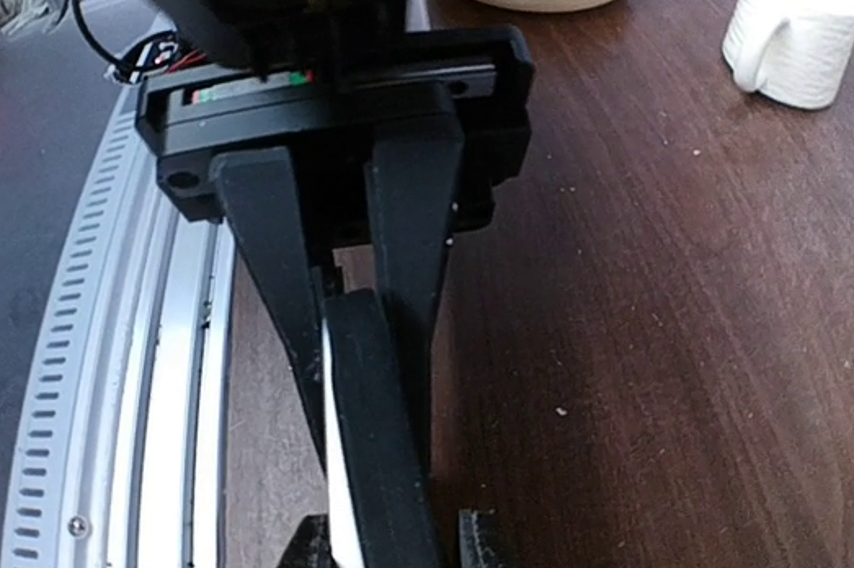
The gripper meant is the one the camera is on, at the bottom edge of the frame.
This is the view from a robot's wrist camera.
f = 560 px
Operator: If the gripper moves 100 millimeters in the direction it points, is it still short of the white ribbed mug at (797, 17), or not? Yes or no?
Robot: Yes.
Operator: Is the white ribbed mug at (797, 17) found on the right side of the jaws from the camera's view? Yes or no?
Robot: Yes.
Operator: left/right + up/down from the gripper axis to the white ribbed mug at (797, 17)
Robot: 264 millimeters to the right, then 115 millimeters up.
